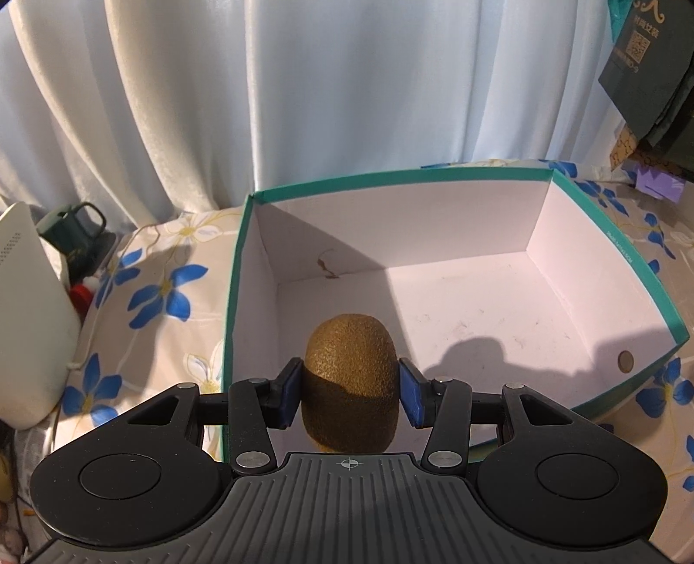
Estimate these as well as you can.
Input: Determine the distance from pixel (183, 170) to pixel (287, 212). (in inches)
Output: It comes to 7.9 inches.
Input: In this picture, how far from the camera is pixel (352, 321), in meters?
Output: 0.138 meters from the camera.
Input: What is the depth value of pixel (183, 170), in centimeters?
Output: It's 35.7 centimeters away.
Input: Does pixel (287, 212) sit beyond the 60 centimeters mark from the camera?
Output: nope
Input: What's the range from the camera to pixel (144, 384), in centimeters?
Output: Approximately 24.9 centimeters.
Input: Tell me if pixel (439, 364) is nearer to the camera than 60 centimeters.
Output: yep
